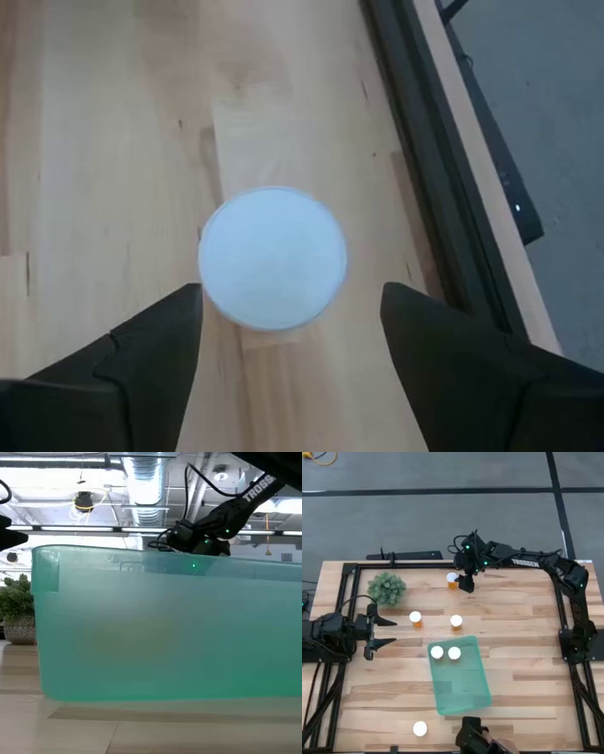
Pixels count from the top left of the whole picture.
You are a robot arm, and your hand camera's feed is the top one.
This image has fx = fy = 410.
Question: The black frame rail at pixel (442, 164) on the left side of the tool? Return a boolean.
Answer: false

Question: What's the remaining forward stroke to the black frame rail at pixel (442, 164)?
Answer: 97 millimetres

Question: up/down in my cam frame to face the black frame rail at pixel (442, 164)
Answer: up

